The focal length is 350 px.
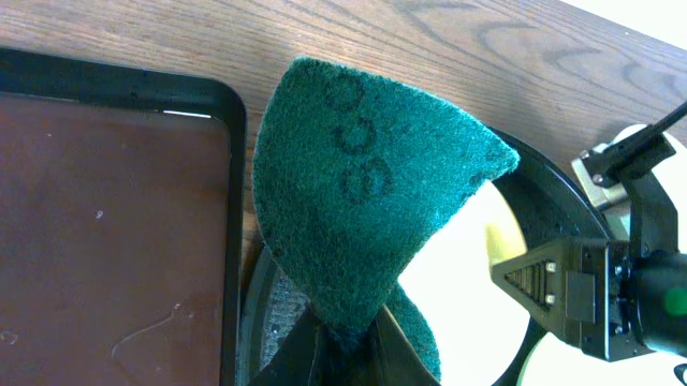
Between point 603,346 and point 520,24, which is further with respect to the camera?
point 520,24

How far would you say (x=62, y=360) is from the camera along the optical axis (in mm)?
188

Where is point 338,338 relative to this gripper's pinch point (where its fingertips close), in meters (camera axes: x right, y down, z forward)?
(-0.001, -0.002, -0.018)

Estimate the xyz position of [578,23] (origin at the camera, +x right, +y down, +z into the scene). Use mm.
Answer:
(308, -228, 458)

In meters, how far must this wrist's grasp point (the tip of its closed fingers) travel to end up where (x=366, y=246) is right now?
0.029

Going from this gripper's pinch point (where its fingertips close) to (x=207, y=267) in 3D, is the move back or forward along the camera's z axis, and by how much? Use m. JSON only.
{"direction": "forward", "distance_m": 0.129}

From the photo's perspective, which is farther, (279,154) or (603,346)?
(603,346)

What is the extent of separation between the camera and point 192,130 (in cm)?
24.4

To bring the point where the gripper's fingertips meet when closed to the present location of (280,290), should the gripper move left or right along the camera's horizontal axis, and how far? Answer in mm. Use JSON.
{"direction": "left", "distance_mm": 42}

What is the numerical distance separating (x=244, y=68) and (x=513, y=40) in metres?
0.312

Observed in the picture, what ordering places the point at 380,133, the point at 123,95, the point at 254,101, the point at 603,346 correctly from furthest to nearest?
the point at 254,101 > the point at 123,95 > the point at 603,346 > the point at 380,133

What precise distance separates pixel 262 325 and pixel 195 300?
0.044m

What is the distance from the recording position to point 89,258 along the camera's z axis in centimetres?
20.4

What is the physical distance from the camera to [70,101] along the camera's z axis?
0.732ft

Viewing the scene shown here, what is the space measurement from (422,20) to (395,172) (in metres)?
0.338

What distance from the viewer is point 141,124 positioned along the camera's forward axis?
9.20 inches

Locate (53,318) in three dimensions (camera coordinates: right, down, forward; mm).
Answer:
(-163, 69, 191)

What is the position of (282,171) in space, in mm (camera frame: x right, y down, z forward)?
(-14, -5, 80)

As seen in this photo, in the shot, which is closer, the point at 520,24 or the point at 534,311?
the point at 534,311

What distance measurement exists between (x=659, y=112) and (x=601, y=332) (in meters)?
0.441

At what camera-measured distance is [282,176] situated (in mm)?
80

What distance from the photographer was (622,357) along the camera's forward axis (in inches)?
7.48

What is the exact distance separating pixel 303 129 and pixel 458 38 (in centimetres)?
35.4

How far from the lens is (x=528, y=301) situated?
0.241 m

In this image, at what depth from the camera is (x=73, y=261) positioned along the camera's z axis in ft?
0.661

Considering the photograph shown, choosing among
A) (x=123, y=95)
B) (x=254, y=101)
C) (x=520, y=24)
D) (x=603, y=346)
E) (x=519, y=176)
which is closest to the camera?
(x=603, y=346)

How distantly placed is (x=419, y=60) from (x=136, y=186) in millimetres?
269
